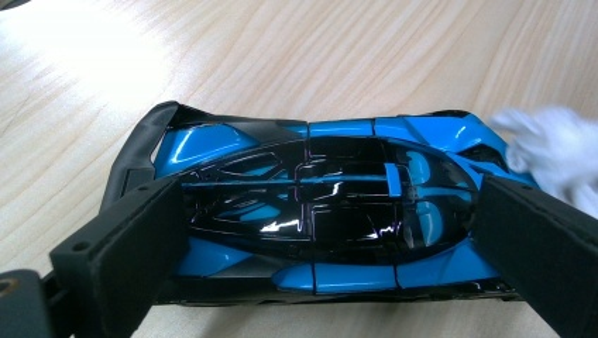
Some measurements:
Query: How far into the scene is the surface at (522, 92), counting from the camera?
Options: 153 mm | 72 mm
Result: 153 mm
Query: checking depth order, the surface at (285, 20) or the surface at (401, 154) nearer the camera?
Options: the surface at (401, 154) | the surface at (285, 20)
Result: the surface at (401, 154)
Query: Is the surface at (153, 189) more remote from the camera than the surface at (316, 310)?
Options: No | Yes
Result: No
